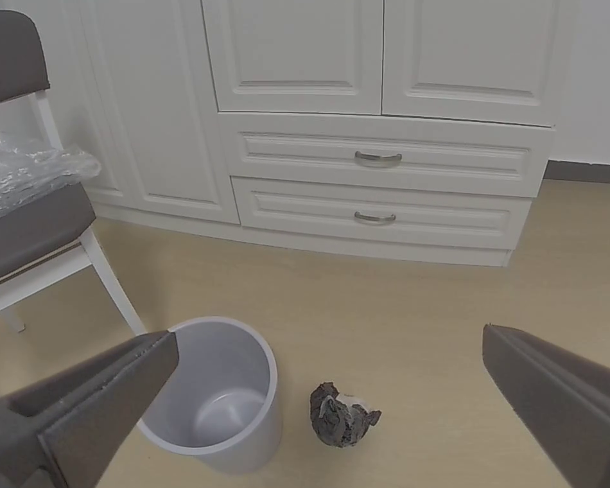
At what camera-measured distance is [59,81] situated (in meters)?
0.828

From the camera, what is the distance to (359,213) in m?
0.876

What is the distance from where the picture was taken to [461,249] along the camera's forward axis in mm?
883

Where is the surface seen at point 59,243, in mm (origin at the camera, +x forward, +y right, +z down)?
(455, -378, 16)

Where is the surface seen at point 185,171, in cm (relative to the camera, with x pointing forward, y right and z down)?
(93.2, -35.0, -20.0)

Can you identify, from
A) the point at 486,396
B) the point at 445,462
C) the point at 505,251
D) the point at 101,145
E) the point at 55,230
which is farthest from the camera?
the point at 101,145

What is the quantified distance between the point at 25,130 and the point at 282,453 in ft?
4.367

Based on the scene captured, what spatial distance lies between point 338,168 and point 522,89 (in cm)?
45.6

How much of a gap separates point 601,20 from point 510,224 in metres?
0.878

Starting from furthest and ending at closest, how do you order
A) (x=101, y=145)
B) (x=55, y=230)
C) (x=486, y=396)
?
(x=101, y=145), (x=486, y=396), (x=55, y=230)

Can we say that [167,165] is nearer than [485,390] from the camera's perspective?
No

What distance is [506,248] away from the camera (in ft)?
2.740

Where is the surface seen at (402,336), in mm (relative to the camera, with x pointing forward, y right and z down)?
(786, 229, 227)

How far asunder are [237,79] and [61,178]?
1.430 ft

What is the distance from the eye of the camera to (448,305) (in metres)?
0.835

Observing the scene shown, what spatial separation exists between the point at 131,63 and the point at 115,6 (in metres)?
0.157

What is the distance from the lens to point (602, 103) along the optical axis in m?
0.933

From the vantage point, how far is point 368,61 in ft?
1.984

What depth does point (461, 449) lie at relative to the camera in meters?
0.576

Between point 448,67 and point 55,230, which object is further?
point 448,67

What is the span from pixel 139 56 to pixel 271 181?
1.576ft

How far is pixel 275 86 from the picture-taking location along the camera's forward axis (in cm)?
69.3

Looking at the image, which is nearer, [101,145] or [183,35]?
[183,35]
